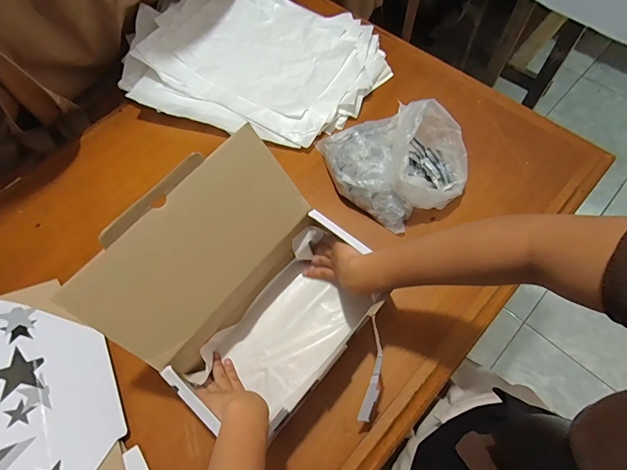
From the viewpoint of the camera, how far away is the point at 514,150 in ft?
2.069

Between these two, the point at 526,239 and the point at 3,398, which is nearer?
the point at 526,239

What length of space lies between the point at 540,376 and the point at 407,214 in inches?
35.19

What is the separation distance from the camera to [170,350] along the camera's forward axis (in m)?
0.430

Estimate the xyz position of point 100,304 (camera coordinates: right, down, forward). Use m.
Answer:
(-0.221, 0.072, 0.378)

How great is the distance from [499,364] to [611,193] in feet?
2.693

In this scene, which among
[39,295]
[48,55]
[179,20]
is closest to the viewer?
[39,295]

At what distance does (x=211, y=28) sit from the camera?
0.781 meters

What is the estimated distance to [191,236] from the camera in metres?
0.426

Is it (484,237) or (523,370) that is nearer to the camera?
(484,237)

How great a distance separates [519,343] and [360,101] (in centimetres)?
93.3

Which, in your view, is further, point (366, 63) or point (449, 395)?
point (366, 63)

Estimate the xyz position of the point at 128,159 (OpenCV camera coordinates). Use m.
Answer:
(-0.345, -0.141, 0.677)

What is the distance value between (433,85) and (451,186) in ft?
0.829

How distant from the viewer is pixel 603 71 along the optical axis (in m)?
1.547

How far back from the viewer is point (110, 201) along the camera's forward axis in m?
0.651

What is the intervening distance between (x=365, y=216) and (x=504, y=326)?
823 millimetres

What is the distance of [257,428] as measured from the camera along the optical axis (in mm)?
356

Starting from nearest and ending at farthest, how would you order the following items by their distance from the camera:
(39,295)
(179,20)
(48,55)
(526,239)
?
(526,239) → (39,295) → (48,55) → (179,20)

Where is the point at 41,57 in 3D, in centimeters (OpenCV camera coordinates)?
(-45.6, -29.9, 61.0)

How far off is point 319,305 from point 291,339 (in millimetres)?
63

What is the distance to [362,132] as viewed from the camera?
591 millimetres

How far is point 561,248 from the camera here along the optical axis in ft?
0.917
